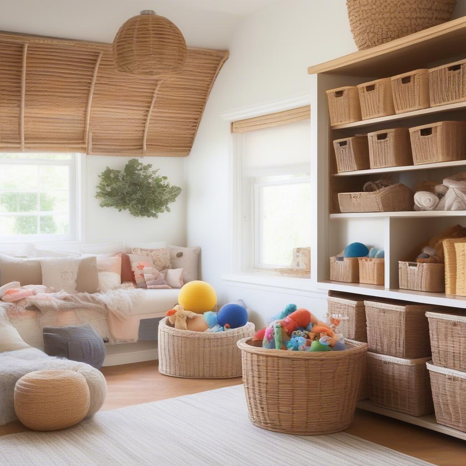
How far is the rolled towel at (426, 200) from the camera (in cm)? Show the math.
Edges: (413, 200), (439, 200)
True size ≈ 13.0 cm
Size in pixels = 439 − 413 = 26 px
Focal length ≈ 610 px
Depth = focal length × true size / size in pixels = 610 × 13.0 / 26 = 305.0 cm
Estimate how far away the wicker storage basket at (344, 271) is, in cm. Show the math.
Edges: (329, 269), (359, 269)
True size ≈ 16.9 cm
Size in pixels = 359 − 329 = 30 px
Depth = focal length × true size / size in pixels = 610 × 16.9 / 30 = 343.6 cm
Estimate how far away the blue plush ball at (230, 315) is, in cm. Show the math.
Edges: (216, 315), (247, 315)
True size ≈ 22.5 cm
Size in pixels = 247 − 216 = 31 px
Depth = focal length × true size / size in pixels = 610 × 22.5 / 31 = 442.7 cm
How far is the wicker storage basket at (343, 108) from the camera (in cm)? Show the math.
Edges: (341, 87), (346, 124)
True size ≈ 21.0 cm
Size in pixels = √((346 − 341)² + (124 − 87)²) = 37 px
Depth = focal length × true size / size in pixels = 610 × 21.0 / 37 = 346.2 cm
